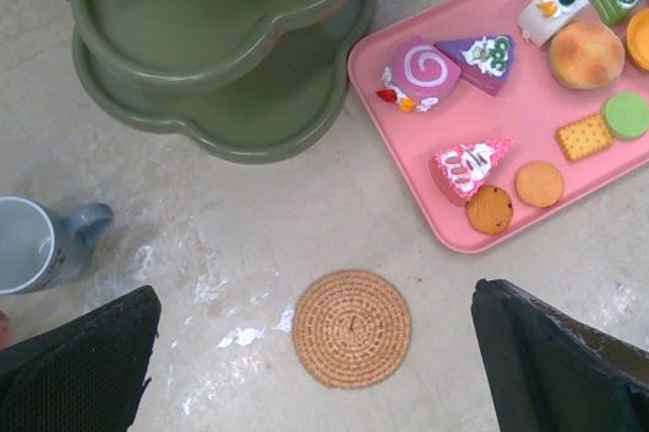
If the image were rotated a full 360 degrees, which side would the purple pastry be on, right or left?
right

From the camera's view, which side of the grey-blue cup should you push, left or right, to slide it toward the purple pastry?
left

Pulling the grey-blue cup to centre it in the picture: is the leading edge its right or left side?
right

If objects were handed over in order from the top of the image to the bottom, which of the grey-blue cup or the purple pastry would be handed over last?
the grey-blue cup

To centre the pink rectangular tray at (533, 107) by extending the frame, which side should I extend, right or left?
right

